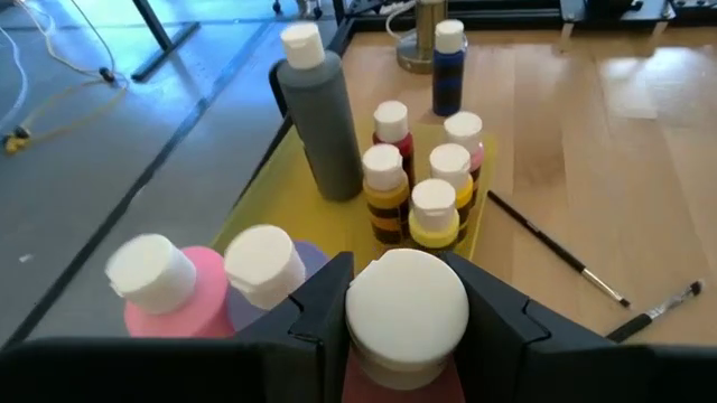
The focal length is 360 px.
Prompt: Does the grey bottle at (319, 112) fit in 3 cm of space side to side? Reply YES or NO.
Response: NO

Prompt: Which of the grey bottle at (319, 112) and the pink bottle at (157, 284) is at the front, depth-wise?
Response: Should be the pink bottle.

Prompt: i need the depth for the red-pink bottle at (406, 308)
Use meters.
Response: I'd estimate 0.079 m.

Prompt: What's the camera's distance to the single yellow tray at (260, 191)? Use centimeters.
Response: The depth is 33.0 cm.

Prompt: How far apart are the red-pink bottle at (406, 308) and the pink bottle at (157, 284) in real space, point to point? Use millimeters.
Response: 111 mm or so.

